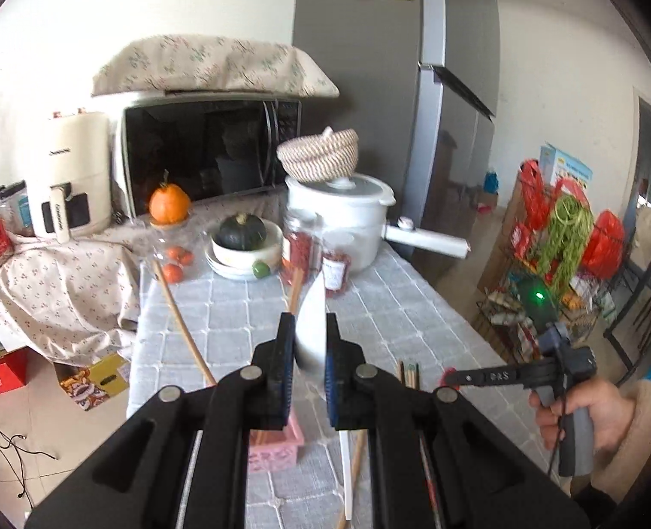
Tell me how far it is between the pink basket @ (276, 447) and point (365, 183). In m, please.
Answer:
0.540 metres
Give me the range from the camera to the white knife @ (315, 324). In m, please.
Answer:
0.109 metres
Could you work out the distance between point (247, 133) and the white knife @ (315, 324) (m)?
Answer:
0.580 metres
Going by depth from the camera, is point (365, 183) the nearer one relative to the pink basket @ (276, 447)?
Answer:
nope
Point (157, 134) or point (475, 258): which one is nearer the camera?
Answer:
point (157, 134)
Need to know how much deeper point (306, 75) is than point (324, 330). In m, please.
Answer:
0.431 metres
